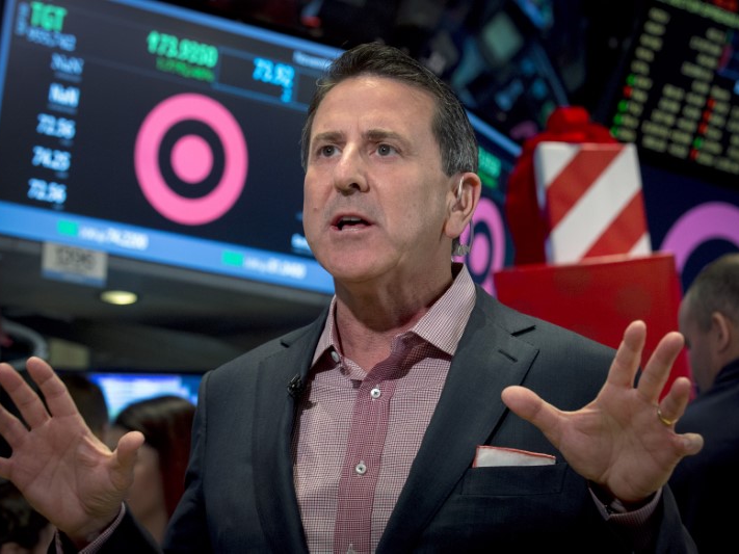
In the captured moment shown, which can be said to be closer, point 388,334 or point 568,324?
point 388,334

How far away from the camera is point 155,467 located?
358 centimetres

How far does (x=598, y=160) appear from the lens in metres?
2.80

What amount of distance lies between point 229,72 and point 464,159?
5.74 ft

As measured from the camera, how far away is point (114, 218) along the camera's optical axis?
360 cm

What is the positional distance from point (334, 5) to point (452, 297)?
2821 mm

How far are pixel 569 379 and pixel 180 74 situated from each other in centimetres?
223

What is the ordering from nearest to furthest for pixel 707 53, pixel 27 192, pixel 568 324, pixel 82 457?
pixel 82 457 < pixel 568 324 < pixel 27 192 < pixel 707 53

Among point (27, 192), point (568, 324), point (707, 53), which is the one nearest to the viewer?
point (568, 324)

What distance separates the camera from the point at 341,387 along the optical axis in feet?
6.82

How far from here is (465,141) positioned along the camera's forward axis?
7.53 feet

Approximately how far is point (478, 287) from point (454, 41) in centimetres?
309

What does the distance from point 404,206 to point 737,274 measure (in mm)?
1889

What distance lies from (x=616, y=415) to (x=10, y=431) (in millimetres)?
1042

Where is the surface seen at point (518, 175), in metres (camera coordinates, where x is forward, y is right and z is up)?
(2.90, 0.39, 0.27)

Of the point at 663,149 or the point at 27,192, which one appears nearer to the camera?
the point at 27,192

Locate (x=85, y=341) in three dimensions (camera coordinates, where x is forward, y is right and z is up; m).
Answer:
(4.49, -1.17, -0.26)

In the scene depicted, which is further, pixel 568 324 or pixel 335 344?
pixel 568 324

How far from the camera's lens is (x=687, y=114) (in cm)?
540

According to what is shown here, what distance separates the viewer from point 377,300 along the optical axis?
2.14m

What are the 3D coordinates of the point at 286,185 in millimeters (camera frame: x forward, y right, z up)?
(3892, -296, 326)

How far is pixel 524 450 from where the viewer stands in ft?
6.10

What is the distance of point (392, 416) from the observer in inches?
77.5
